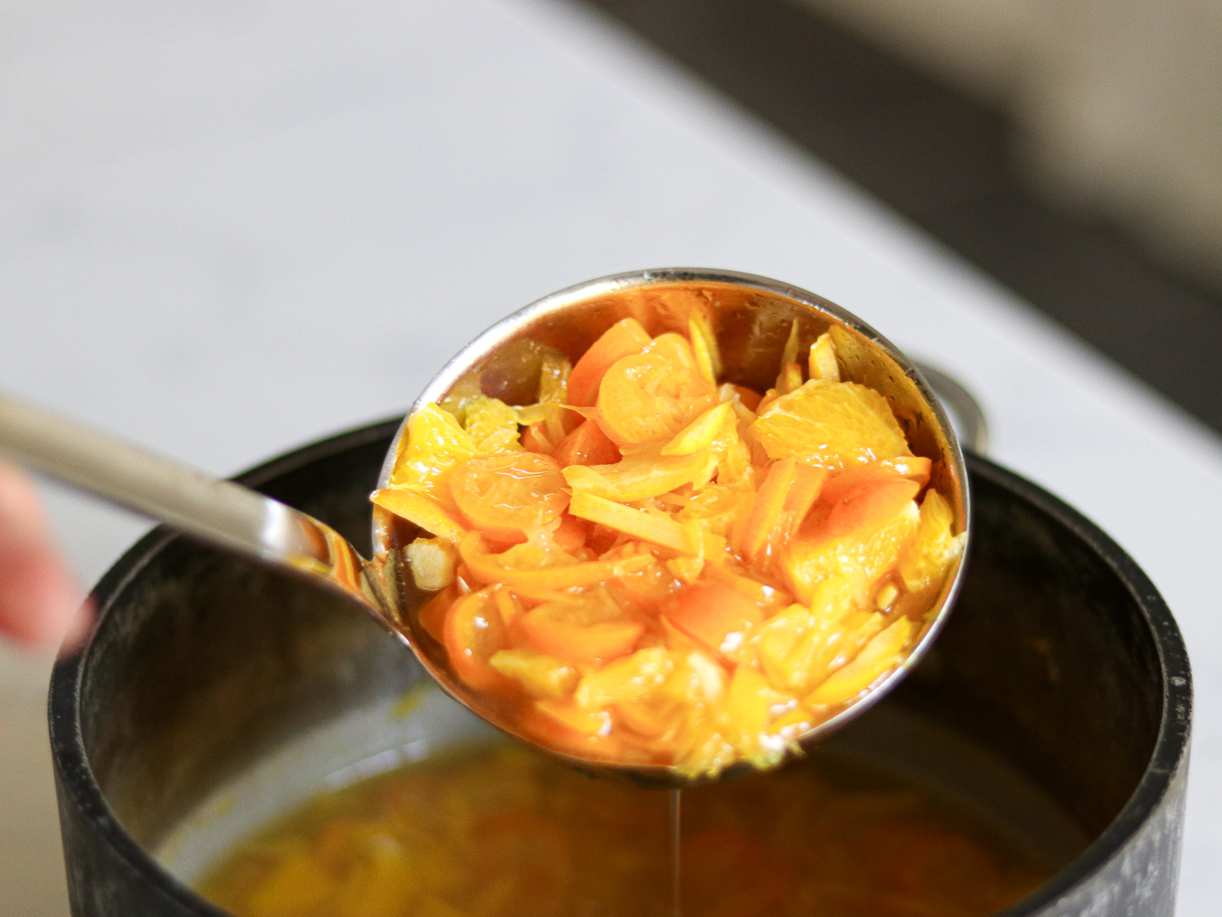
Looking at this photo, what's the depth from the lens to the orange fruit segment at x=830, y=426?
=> 37.2 cm.
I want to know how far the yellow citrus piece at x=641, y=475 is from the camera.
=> 36.7 cm.
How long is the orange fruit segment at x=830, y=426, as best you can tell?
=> 2.5 cm.
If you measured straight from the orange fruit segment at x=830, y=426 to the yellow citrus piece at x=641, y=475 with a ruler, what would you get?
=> 3.2 cm.
